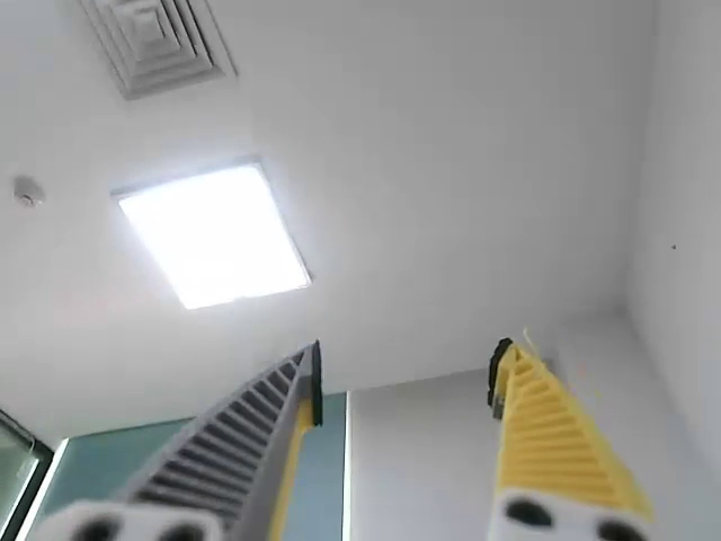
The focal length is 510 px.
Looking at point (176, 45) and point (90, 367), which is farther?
point (90, 367)

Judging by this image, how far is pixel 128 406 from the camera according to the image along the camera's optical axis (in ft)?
5.672

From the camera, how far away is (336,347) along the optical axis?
1.539 meters

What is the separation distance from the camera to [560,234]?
4.198ft

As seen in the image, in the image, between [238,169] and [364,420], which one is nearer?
[238,169]

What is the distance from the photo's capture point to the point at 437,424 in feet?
5.210

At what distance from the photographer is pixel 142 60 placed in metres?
0.990

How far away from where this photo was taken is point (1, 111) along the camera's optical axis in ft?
3.451

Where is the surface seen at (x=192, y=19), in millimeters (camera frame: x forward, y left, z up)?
(941, 310, 462)

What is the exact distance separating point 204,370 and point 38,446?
801mm

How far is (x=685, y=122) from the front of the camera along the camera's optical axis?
3.145 feet

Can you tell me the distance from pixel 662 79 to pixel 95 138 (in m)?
1.163

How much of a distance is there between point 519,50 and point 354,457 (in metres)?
1.261

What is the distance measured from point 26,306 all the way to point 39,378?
1.084 feet

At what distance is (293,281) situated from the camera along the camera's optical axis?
1.352m

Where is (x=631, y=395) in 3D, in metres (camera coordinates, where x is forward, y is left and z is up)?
(1.349, -0.715, -0.328)

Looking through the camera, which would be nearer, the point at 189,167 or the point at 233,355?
the point at 189,167
